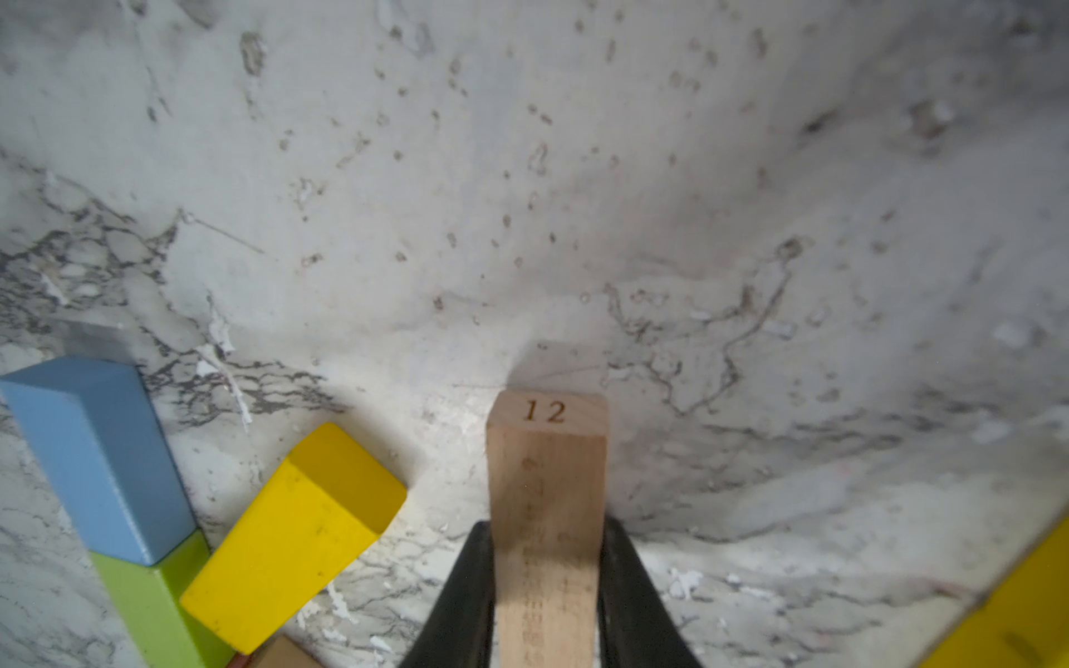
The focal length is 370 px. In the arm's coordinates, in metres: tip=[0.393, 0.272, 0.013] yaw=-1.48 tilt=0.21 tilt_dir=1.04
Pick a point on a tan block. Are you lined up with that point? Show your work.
Tan block: pixel (547, 456)
Where the gripper would land: (539, 545)
Offset right in the picture ≈ 0.003 m
Offset up in the picture ≈ 0.031 m
Picture right, in the arm's axes = (cos(yaw), sin(yaw)) = (cos(-1.48), sin(-1.48)) = (0.091, -0.996)
Picture up, in the arm's axes = (-sin(yaw), cos(yaw)) = (0.996, 0.091)
Move = offset right · picture right + offset up · picture up = 0.003 · (0.091, -0.996) + 0.031 · (0.996, 0.091) = (0.031, 0.000) m
Target = tip + move = (0.393, 0.272) + (0.031, 0.000) = (0.424, 0.272) m
Length of the move = √(0.031² + 0.000²) = 0.031 m
Lined up (within 0.02 m)? 0.031 ≥ 0.02, so no
